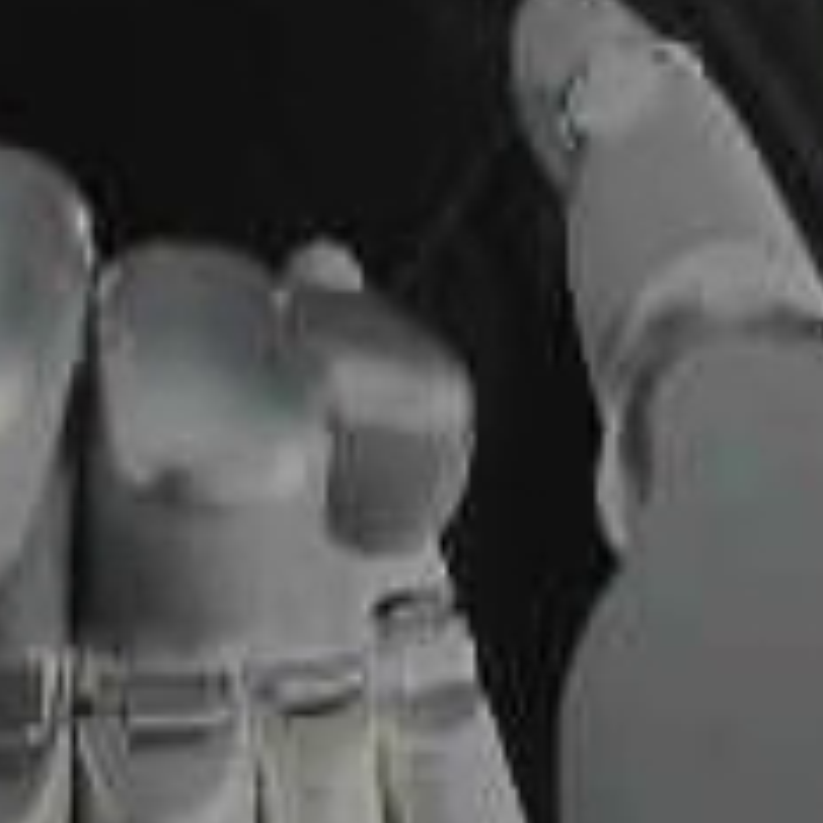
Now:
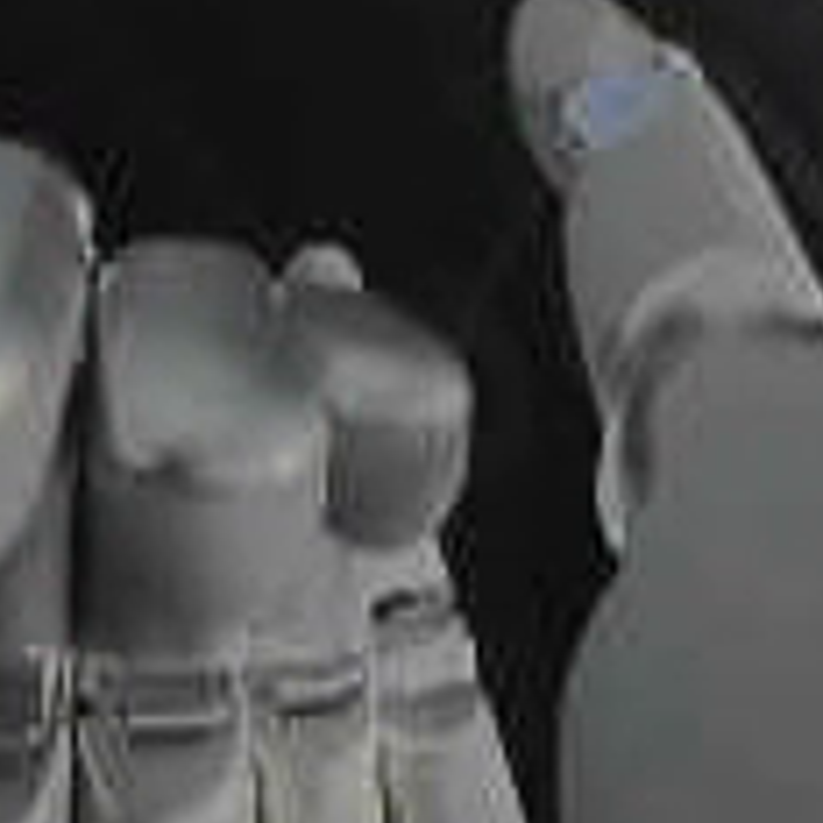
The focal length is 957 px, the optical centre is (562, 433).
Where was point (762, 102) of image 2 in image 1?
[746, 41]
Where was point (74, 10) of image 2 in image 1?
out of view
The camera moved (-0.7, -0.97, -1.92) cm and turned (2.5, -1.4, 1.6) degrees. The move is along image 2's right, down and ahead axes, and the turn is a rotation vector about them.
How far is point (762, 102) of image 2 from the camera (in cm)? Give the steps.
Match in image 1: (746, 41)
Lens distortion: too large to triangulate
Depth by eye ≈ 103.4 cm
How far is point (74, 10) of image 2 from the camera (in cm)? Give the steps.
Match in image 1: out of view, so can't triangulate
Depth by eye ≈ 56.1 cm
